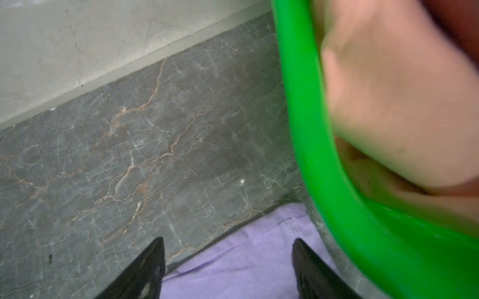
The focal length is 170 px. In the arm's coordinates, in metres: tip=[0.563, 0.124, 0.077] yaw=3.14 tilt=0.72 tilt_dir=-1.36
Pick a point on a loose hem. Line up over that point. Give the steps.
Loose hem: at (233, 263)
Going straight down, the gripper lands at: (240, 224)
Offset right in the picture ≈ -0.007 m
Offset up in the picture ≈ -0.030 m
Picture right, in the arm's axes = (cos(yaw), sin(yaw)) = (cos(3.14), sin(3.14)) = (-1.000, 0.002)
Picture up, in the arm's axes = (-sin(yaw), cos(yaw)) = (-0.002, -1.000)
Move = offset right × picture right + offset up × picture up = -0.007 × (-1.000, 0.002) + (-0.030) × (-0.002, -1.000) = (0.007, 0.030) m
New position = tip + move = (0.563, 0.124) + (0.007, 0.030) = (0.570, 0.154) m
Distance to move = √(0.007² + 0.030²) = 0.031 m
Already lined up (within 0.02 m)? 0.031 ≥ 0.02, so no
